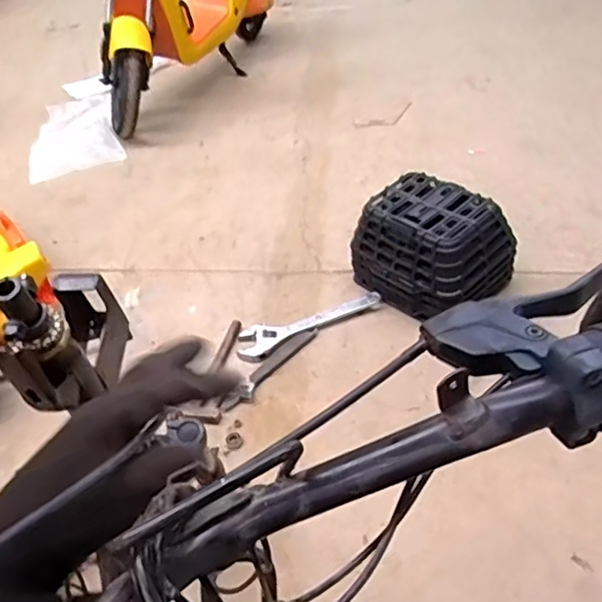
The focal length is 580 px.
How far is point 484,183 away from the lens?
168.3cm

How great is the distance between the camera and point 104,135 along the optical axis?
2.22 m

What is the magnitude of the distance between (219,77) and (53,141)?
0.76m

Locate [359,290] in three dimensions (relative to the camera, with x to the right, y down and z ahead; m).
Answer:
(0.141, -0.026, 1.395)

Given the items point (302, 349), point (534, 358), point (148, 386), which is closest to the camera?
point (534, 358)

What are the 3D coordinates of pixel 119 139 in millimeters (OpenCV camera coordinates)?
(-693, -616, 2210)

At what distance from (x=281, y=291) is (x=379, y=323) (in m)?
0.26

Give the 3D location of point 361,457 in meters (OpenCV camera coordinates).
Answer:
(0.028, 0.072, 0.268)

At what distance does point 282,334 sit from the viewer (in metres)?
1.31

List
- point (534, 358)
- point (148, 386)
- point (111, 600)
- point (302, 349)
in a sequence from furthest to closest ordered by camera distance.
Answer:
point (302, 349), point (148, 386), point (534, 358), point (111, 600)

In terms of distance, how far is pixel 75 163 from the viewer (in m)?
2.12

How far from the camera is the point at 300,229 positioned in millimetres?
1671

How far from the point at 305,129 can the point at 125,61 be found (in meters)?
0.69

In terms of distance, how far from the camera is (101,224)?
1.81m

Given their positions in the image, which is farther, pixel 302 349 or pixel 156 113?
pixel 156 113

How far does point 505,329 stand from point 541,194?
5.055 feet

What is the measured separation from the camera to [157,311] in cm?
142.8

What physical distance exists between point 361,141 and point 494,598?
149.2cm

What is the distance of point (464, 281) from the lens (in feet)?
4.03

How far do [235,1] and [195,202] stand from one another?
127.5 cm

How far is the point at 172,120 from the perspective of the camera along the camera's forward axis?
94.02 inches

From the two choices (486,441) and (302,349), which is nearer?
(486,441)

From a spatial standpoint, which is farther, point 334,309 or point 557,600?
point 334,309
